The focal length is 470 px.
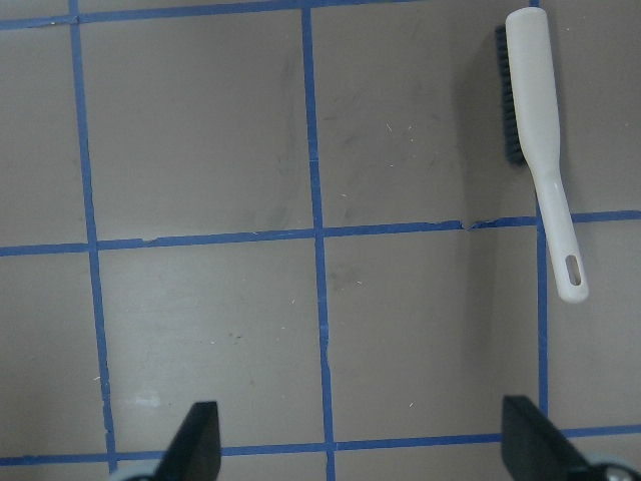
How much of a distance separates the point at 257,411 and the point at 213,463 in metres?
0.397

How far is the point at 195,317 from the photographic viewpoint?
50.6 centimetres

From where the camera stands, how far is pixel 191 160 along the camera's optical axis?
49.1cm

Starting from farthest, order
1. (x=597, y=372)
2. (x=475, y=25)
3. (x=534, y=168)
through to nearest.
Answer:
(x=597, y=372) → (x=475, y=25) → (x=534, y=168)

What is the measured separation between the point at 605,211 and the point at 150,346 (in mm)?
510

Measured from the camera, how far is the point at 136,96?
1.592 feet

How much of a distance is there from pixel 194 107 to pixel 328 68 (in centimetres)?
14.5

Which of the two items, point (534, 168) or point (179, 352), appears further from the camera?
point (179, 352)

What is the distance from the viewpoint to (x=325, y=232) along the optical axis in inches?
19.56

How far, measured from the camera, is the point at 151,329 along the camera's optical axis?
1.664 feet

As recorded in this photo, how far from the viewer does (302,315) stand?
505mm

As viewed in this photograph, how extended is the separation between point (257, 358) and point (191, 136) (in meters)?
0.248

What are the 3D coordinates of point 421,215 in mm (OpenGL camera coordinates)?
(106, 28, -494)

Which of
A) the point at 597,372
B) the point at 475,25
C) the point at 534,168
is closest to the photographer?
the point at 534,168

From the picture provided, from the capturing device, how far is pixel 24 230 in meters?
0.499

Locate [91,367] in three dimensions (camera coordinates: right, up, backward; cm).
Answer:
(-25.4, -13.8, -51.2)

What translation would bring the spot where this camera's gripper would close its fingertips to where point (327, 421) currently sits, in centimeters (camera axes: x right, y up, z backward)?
(-0.6, -14.1, -35.5)

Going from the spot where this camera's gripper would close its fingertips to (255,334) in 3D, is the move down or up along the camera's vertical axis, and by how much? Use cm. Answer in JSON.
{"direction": "down", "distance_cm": 4.3}

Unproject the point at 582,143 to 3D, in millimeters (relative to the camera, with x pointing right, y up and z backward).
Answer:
(273, 103, -486)

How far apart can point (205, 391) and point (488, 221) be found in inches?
14.08

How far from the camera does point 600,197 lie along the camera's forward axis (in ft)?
1.611

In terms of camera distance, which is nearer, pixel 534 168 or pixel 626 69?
pixel 534 168

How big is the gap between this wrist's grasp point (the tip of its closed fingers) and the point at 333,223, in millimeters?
344

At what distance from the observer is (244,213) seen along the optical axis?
0.496m

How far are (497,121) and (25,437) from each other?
2.041ft

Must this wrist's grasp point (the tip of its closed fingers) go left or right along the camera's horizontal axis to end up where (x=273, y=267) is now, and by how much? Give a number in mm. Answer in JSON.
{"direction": "left", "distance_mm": 64}
